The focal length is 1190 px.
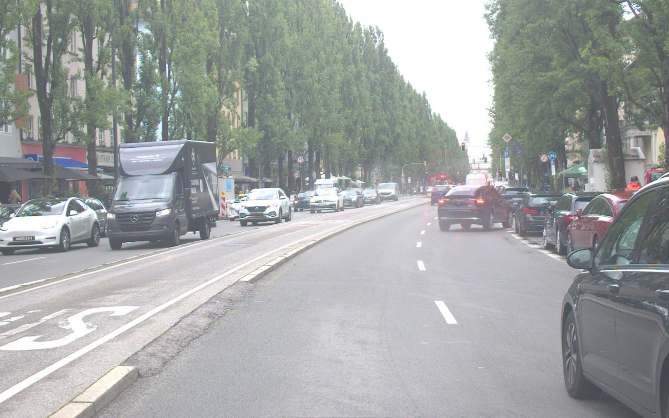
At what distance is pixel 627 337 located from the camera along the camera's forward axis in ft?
22.9

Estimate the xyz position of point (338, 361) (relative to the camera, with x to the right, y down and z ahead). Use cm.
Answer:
(5, 139, 1067)

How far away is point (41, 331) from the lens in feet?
42.3

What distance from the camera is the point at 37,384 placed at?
8.97 meters

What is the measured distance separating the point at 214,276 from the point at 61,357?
9770 mm

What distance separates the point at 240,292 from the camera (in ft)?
55.6

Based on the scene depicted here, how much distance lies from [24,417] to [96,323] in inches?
224

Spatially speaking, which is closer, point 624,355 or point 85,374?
point 624,355

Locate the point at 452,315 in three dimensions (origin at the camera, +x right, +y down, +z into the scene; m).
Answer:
(1.47, 1.35, 14.64)

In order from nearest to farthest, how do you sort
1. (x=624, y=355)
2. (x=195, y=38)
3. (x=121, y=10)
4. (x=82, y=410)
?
(x=624, y=355)
(x=82, y=410)
(x=121, y=10)
(x=195, y=38)

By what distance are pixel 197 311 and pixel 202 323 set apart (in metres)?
1.16

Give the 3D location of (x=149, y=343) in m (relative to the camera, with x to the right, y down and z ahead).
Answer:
(-1.71, 1.29, 11.13)

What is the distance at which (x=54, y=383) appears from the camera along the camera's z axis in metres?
8.90

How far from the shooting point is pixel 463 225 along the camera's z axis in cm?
4242

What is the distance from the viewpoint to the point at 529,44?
221 ft

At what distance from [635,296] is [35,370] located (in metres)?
5.00

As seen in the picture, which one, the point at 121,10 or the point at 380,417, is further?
the point at 121,10

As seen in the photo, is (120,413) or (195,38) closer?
(120,413)

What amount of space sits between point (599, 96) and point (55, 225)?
29340 mm

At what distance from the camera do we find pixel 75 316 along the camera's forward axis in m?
14.3

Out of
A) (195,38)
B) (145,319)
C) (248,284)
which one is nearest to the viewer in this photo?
(145,319)

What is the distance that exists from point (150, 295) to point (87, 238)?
65.0ft

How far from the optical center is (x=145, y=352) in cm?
1048
